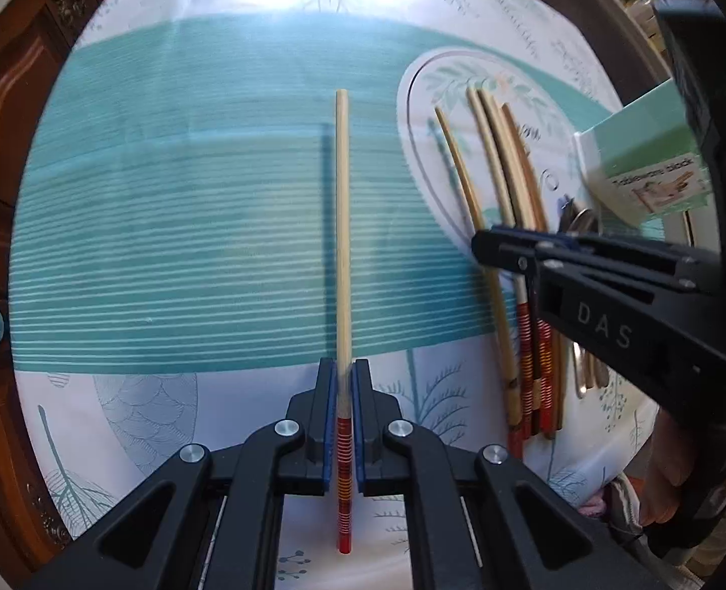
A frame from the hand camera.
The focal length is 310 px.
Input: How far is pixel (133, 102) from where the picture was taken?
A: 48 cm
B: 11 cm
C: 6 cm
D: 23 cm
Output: B
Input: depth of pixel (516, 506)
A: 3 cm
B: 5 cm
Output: B
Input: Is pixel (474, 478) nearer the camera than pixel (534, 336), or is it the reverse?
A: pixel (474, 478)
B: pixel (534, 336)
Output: A
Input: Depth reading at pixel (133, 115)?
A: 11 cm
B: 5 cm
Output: A
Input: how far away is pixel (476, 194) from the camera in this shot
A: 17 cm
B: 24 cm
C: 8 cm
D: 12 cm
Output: A
